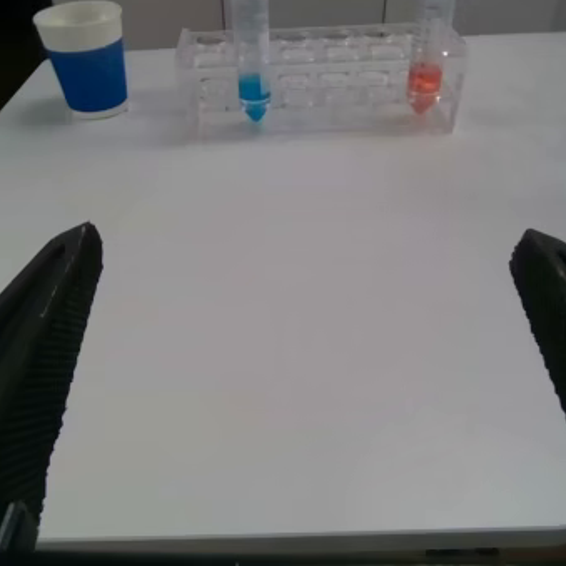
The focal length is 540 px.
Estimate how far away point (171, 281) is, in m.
0.337
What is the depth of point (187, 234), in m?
0.373
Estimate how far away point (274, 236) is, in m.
0.368
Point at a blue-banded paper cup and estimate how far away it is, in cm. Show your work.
Pixel: (77, 25)
Edge pixels: (76, 1), (84, 118)
Size in the image = sqrt((84 - 76)**2 + (118 - 1)**2) = 117 px
True size ~ 10.7 cm
Depth = focal length * true size / size in the image = 540 * 10.7 / 117 = 49.4 cm
